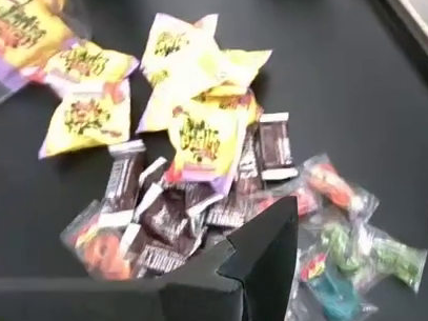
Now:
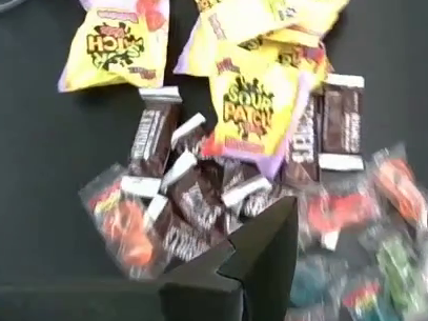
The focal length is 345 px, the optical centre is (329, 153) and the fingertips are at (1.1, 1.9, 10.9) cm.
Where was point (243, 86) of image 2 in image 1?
[194, 125]
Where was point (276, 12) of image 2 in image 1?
[212, 76]
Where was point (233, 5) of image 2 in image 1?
[179, 76]
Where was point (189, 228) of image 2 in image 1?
[161, 244]
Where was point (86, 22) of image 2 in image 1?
[63, 103]
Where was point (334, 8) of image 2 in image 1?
[256, 67]
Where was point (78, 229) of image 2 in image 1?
[61, 263]
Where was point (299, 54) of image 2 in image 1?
[234, 102]
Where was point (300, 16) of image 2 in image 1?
[230, 75]
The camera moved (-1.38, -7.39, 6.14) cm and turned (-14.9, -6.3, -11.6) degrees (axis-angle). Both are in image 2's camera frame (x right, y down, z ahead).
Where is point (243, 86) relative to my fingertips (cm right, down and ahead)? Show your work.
Same point in image 1: (194, 125)
Lens distortion: small
With the camera's turn undone = (194, 125) rotated by (14.9, 6.3, 11.6) degrees = (246, 10)
Shift in y = 10 − 86 = -76 px
Pixels from centre = 10 − 153 = -143 px
Depth = (focal length × move down − pixels from centre × move ahead) ÷ shift = (345 × (-7.39) − (-143) × 6.14) ÷ (-76) = (-2549.55 − (-878.02)) ÷ (-76) = -1671.53 ÷ (-76) = 22.0 cm
Right of the camera = (x − centre x) × depth ÷ focal length = (243 − 329) × 22.0 ÷ 345 = -5.5 cm
Down from the camera = (y − centre y) × depth ÷ focal length = (86 − 153) × 22.0 ÷ 345 = -4.3 cm
From the fingertips = (right, down, depth) − fingertips = (-5.5, -4.3, 22.0) − (1.1, 1.9, 10.9) = (-6.6, -6.2, 11.1) cm
Between the fingers? no
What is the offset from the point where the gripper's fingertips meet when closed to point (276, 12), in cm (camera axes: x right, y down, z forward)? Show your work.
Same point in image 1: (212, 76)
Lens distortion: small
With the camera's turn undone = (212, 76) rotated by (14.9, 6.3, 11.6) degrees = (271, -43)
Shift in y = -43 − 12 = -55 px
Pixels from centre = -43 − 153 = -196 px
Depth = (focal length × move down − pixels from centre × move ahead) ÷ shift = (345 × (-7.39) − (-196) × 6.14) ÷ (-55) = (-2549.55 − (-1203.44)) ÷ (-55) = -1346.11 ÷ (-55) = 24.5 cm
Right of the camera = (x − centre x) × depth ÷ focal length = (276 − 329) × 24.5 ÷ 345 = -3.8 cm
Down from the camera = (y − centre y) × depth ÷ focal length = (12 − 153) × 24.5 ÷ 345 = -10.0 cm
From the fingertips = (right, down, depth) − fingertips = (-3.8, -10.0, 24.5) − (1.1, 1.9, 10.9) = (-4.9, -11.9, 13.6) cm
Between the fingers? no
